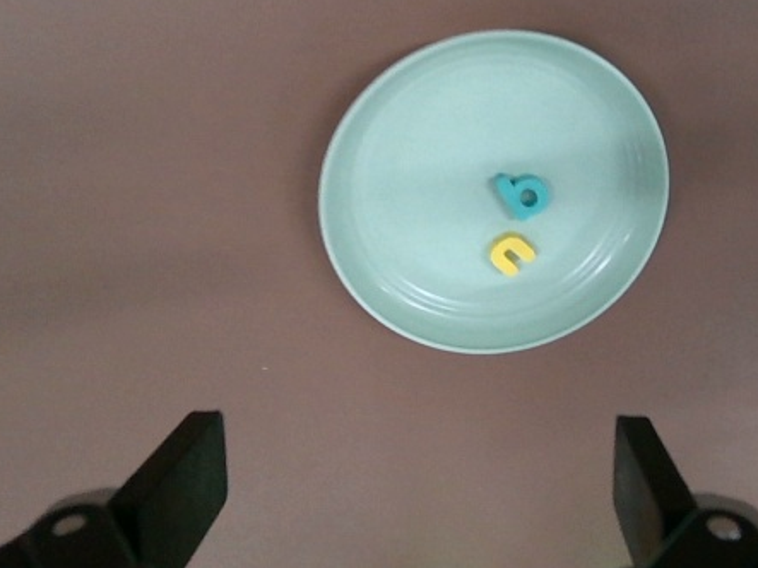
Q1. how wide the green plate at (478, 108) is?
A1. My estimate is 19.7 cm.

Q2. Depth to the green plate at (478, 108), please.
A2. Close to 37.0 cm.

